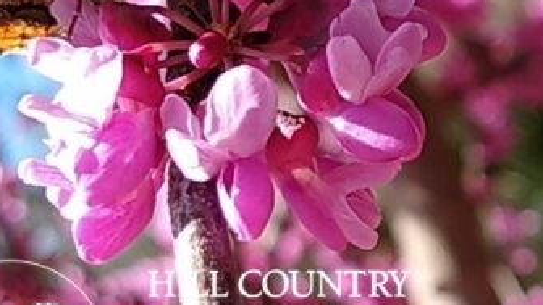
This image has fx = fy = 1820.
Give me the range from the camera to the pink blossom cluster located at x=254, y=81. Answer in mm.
133 mm
